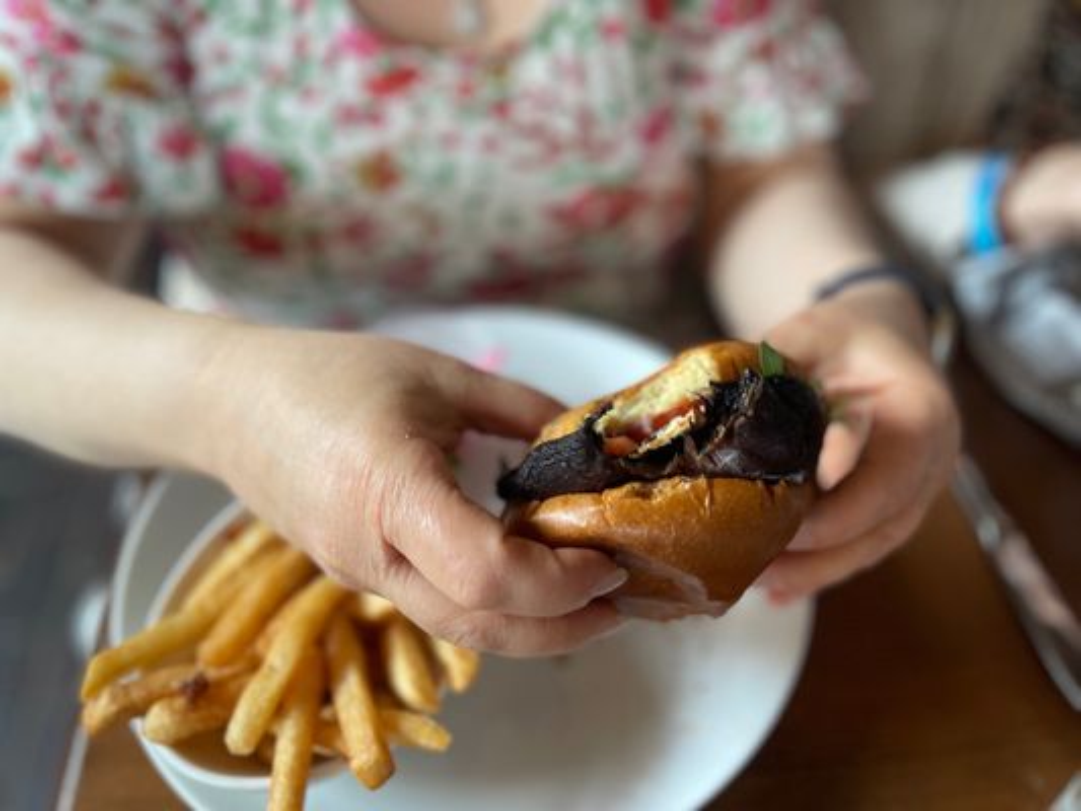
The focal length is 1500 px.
longest extent of the burger filling - 3.7 in
the french fry near (x=163, y=635) camera distance - 19.4 in
3D dist the french fry near (x=163, y=635) to the burger filling near (x=680, y=434) - 7.4 in
the french fry near (x=163, y=635) width across - 0.4 in
the burger filling distance to camera - 16.8 in
